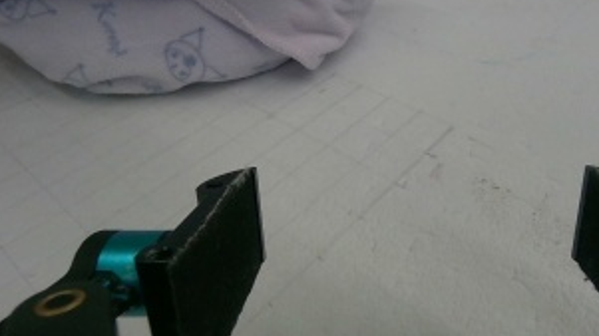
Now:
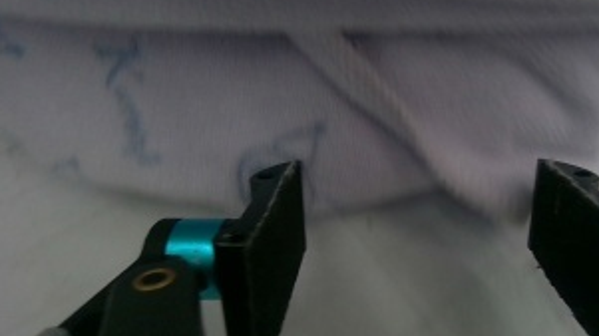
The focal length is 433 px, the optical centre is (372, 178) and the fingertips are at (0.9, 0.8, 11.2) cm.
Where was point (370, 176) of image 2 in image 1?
[231, 53]
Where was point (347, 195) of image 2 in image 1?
[222, 65]
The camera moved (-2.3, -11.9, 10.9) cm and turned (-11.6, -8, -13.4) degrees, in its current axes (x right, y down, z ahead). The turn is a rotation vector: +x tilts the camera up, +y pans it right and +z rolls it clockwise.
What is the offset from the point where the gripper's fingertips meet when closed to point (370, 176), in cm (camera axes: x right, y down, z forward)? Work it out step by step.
Same point in image 1: (231, 53)
Lens distortion: small
Without the rotation = (231, 53) rotated by (11.6, 8, 13.4) degrees = (330, -68)
Shift in y = -68 − 176 = -244 px
Pixels from centre = -68 − 178 = -246 px
Depth = (focal length × move down − pixels from centre × move ahead) ÷ shift = (433 × (-11.9) − (-246) × 10.9) ÷ (-244) = (-5152.7 − (-2681.4)) ÷ (-244) = -2471.3 ÷ (-244) = 10.1 cm
Right of the camera = (x − centre x) × depth ÷ focal length = (370 − 372) × 10.1 ÷ 433 = 0.0 cm
Down from the camera = (y − centre y) × depth ÷ focal length = (176 − 178) × 10.1 ÷ 433 = 0.0 cm
From the fingertips = (right, down, depth) − fingertips = (0.0, 0.0, 10.1) − (0.9, 0.8, 11.2) = (-0.9, -0.8, -1.1) cm
Between the fingers? maybe
